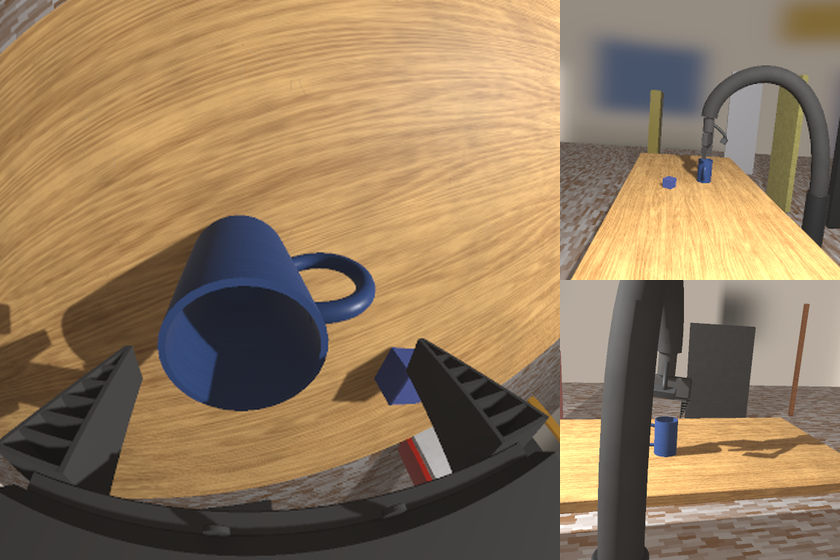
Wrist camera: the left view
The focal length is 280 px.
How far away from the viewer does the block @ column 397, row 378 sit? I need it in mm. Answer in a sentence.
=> The z-distance from the camera to the block @ column 397, row 378 is 229 millimetres.
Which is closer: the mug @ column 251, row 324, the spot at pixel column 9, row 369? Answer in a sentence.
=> Of the mug @ column 251, row 324 and the spot at pixel column 9, row 369, the lower depth value goes to the mug @ column 251, row 324.
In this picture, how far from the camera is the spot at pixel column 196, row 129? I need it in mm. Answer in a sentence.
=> The estimated depth of the spot at pixel column 196, row 129 from the camera is 151 millimetres.
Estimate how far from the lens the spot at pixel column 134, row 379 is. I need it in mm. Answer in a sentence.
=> Looking through the camera, the spot at pixel column 134, row 379 is about 82 millimetres away.
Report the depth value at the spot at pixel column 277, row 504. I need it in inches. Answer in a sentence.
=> The distance between the lens and the spot at pixel column 277, row 504 is 73.7 inches.
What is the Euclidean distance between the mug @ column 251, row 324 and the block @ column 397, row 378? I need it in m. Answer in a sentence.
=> A straight line from the mug @ column 251, row 324 to the block @ column 397, row 378 would be 0.149 metres long.
